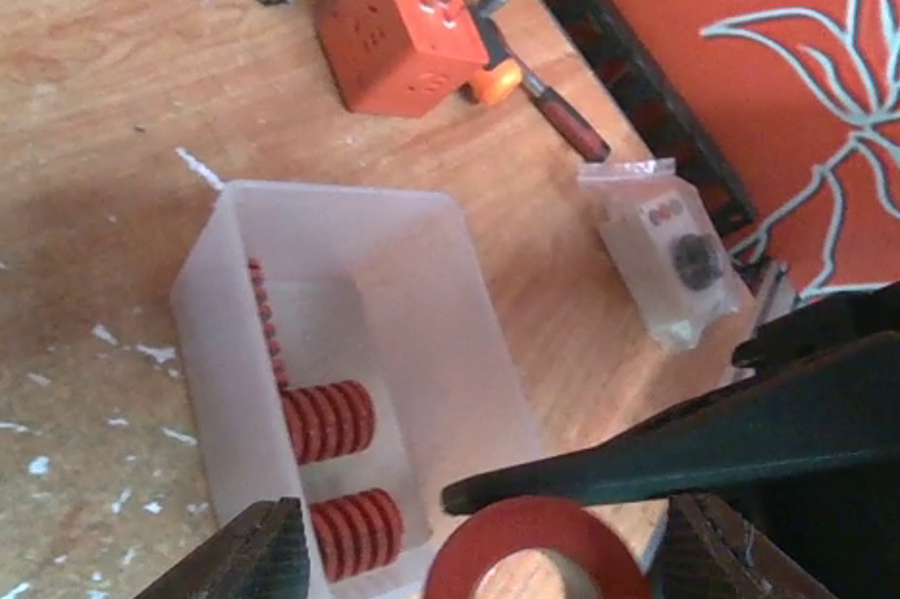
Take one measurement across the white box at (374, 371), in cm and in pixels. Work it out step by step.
True size ≈ 11.9 cm
Edge pixels: (199, 431), (498, 329)
Size in the image = √((498 - 199)² + (431 - 329)²) = 316 px
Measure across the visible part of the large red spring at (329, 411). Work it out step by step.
True size ≈ 2.7 cm
Edge pixels: (324, 385), (338, 455)
Size in the image = √((338 - 324)² + (455 - 385)²) = 71 px
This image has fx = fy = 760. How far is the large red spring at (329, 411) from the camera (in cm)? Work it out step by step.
Distance from the camera = focal length · true size / size in the image = 760 · 2.7 / 71 = 28.9 cm
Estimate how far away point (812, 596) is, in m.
0.064
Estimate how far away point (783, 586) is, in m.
0.065
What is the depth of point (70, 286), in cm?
27.3
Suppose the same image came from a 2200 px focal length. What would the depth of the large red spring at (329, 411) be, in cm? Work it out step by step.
Distance from the camera = focal length · true size / size in the image = 2200 · 2.7 / 71 = 83.7 cm
